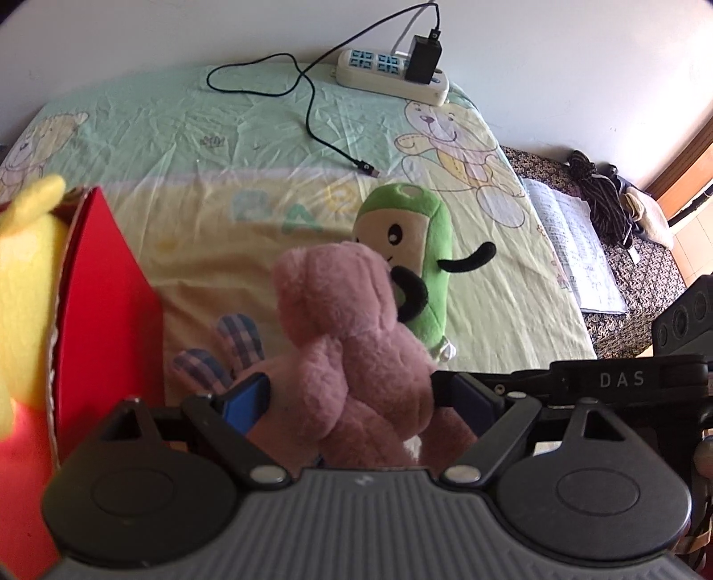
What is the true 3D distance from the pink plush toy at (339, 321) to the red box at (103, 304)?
112 mm
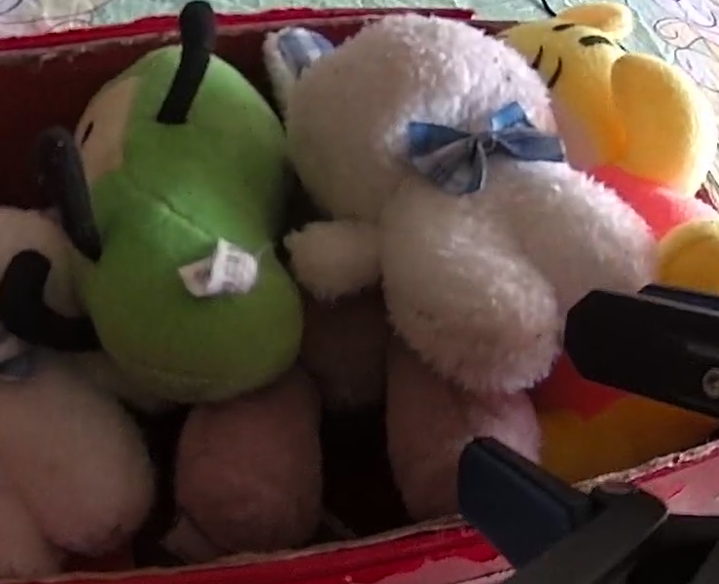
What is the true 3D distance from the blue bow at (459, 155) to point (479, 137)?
7 mm
